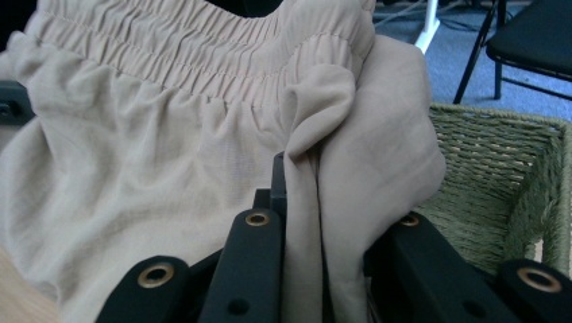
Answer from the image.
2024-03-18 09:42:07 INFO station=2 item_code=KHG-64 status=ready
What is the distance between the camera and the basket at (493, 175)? 29.0 cm
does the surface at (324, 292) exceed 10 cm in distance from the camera no
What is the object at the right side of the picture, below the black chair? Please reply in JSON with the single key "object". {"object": "green woven basket"}
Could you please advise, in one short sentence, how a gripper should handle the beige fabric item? Grip a gathered fold firmly and lift it slowly so that it doesn't slip or snag.
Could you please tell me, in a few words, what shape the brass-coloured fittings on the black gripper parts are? Round, like small rings.
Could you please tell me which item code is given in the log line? KHG-64
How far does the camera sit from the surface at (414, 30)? 168.4 cm
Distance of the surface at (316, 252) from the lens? 6.9 cm
